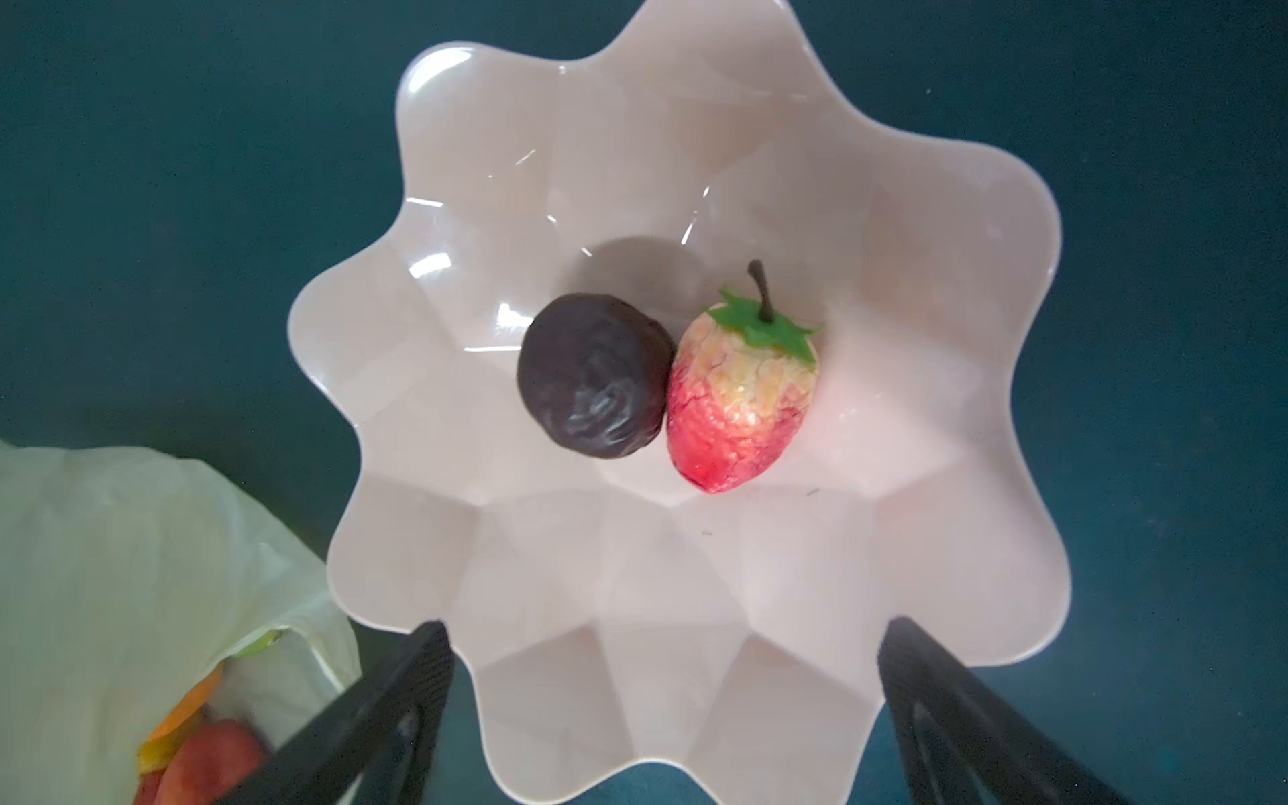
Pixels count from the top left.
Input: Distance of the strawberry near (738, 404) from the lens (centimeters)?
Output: 14.4 cm
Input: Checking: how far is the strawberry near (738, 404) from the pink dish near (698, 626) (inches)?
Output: 3.5 in
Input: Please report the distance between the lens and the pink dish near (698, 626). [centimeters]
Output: 17.8 cm
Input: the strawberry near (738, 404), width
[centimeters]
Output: 6.2 cm
